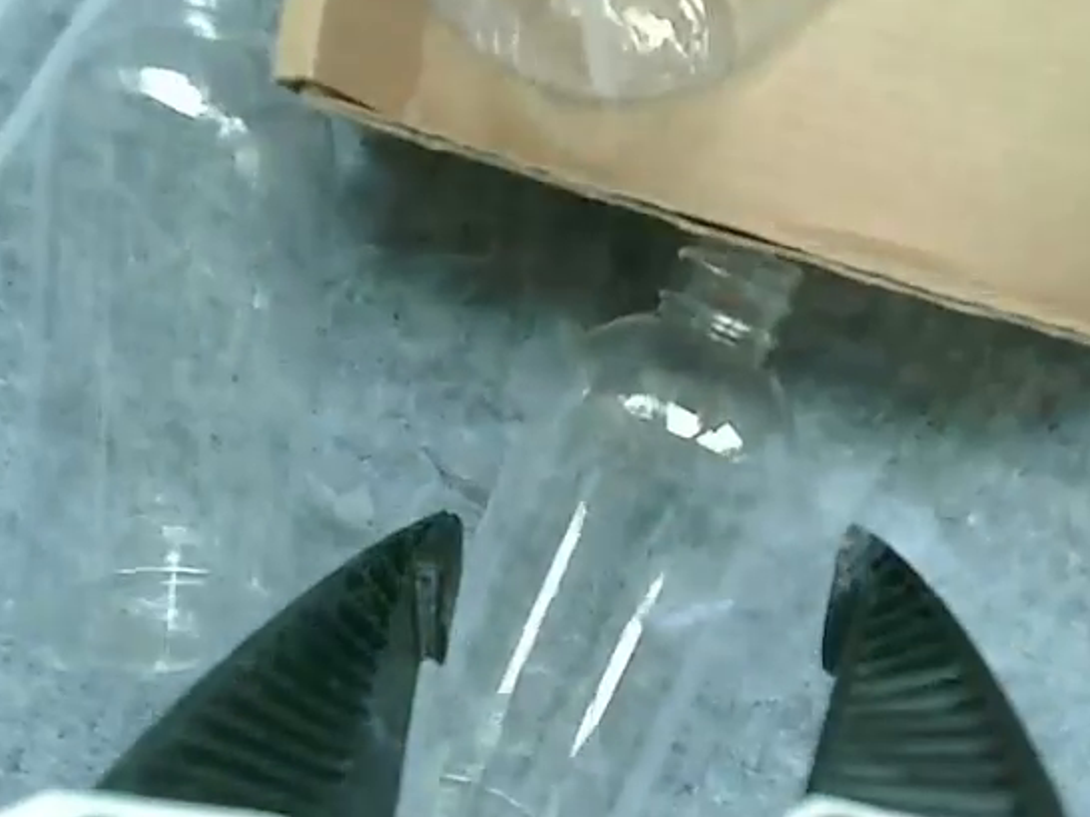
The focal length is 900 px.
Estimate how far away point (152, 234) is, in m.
0.160
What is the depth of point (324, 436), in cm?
16.3
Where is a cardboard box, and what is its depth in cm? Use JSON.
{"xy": [947, 144], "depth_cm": 14.7}
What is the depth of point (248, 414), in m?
0.164
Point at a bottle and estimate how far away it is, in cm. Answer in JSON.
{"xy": [613, 612], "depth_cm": 16.4}
